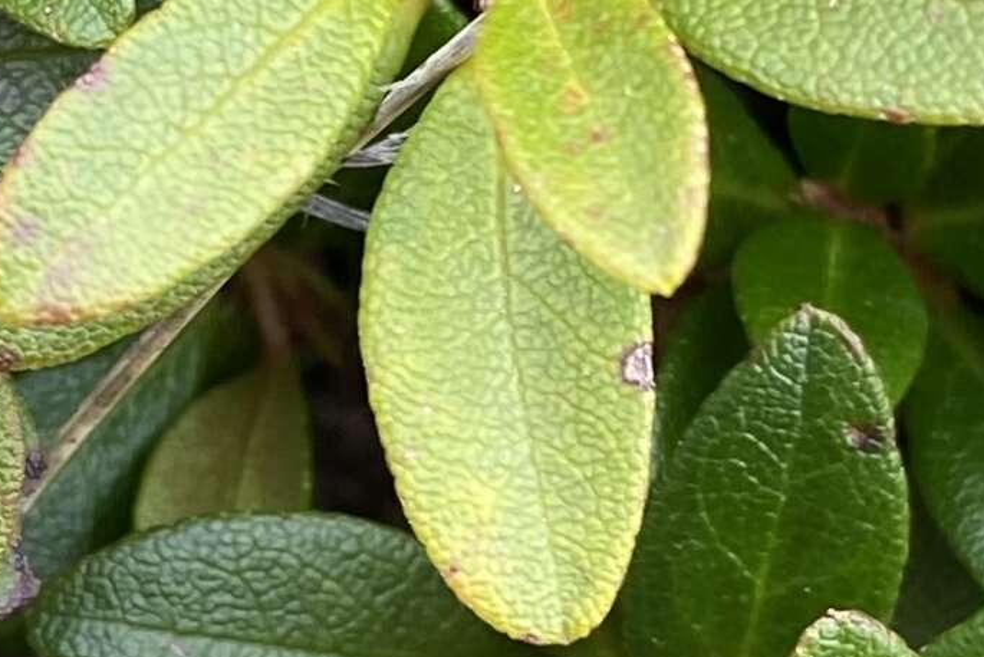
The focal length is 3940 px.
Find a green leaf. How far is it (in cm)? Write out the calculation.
Position in the image: (502, 381)
Edges: (431, 105), (566, 641)
Size in pixels = sqrt((566 - 431)^2 + (641 - 105)^2) = 553 px
Actual size: about 1.5 cm
Depth = focal length * actual size / size in pixels = 3940 * 1.5 / 553 = 10.7 cm
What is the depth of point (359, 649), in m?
0.127
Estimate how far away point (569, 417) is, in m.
0.108
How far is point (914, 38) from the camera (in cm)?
10.7
